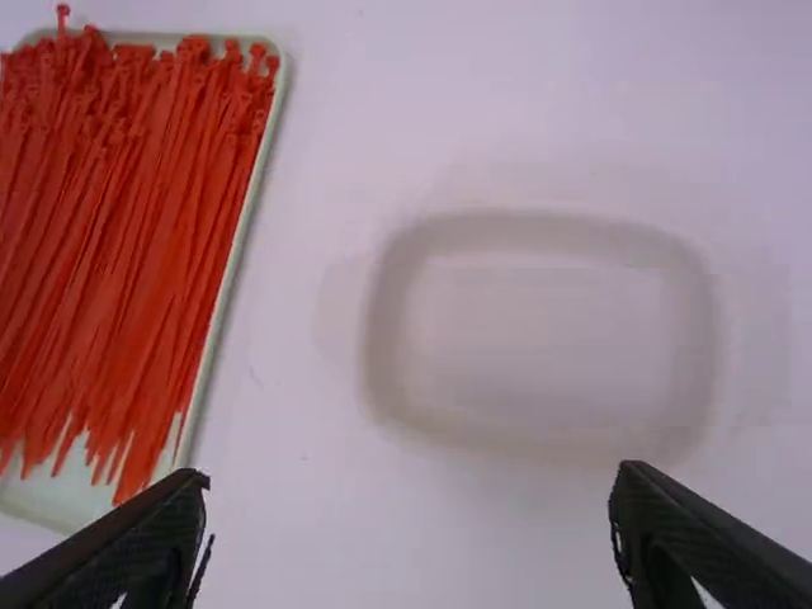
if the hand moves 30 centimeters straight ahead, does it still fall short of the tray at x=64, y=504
No
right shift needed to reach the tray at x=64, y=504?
No
